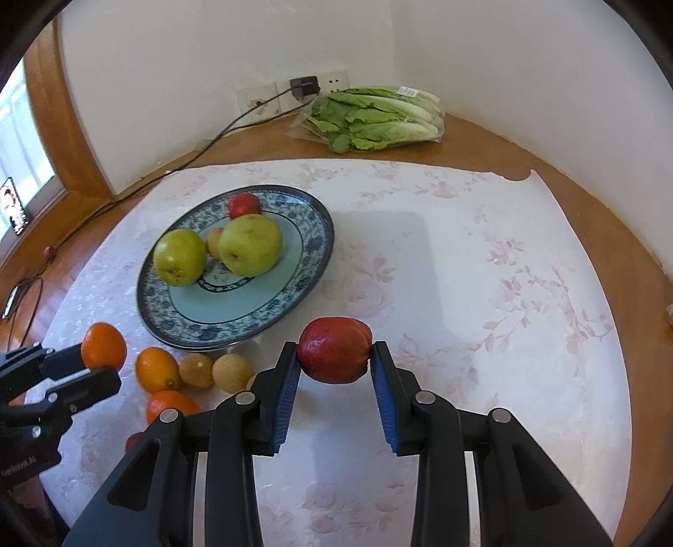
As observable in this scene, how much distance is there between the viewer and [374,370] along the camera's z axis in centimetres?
10.4

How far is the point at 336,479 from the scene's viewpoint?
0.106 m

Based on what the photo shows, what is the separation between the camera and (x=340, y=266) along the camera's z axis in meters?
0.192

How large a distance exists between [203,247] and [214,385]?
0.332ft

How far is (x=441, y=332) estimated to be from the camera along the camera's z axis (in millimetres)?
152

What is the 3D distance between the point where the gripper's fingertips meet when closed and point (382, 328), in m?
0.041

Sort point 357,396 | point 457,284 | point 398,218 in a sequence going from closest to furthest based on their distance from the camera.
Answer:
point 357,396 < point 457,284 < point 398,218

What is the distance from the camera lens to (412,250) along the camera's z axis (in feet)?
0.642

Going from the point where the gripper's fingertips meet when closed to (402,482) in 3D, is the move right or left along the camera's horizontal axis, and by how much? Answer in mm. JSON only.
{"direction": "right", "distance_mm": 32}

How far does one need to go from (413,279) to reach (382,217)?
0.072 meters

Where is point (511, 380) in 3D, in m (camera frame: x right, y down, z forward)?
(0.107, 0.059, 0.125)

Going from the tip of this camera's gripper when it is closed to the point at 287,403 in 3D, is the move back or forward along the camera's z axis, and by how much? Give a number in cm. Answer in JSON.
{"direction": "back", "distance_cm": 4.1}

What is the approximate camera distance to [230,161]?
35.6cm

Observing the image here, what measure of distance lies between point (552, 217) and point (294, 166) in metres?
0.319

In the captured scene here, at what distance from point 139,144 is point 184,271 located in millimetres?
448

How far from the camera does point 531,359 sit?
129 millimetres

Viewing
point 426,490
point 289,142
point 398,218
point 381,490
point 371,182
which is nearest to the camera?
point 426,490

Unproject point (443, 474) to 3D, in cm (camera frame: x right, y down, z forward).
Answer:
(2.6, 4.6, 4.6)

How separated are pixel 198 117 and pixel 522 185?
585 millimetres

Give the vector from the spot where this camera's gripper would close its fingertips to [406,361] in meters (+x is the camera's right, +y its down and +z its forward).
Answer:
(0.039, 0.009, 0.014)

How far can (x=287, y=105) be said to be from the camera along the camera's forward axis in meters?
0.472

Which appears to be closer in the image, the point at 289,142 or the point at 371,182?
the point at 371,182

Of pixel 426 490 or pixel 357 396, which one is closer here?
pixel 426 490

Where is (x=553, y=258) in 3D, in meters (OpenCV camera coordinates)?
(0.195, -0.024, 0.173)

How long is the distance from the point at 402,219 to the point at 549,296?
0.144 m

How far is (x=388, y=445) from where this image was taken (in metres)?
0.115

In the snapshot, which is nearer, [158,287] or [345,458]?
[345,458]
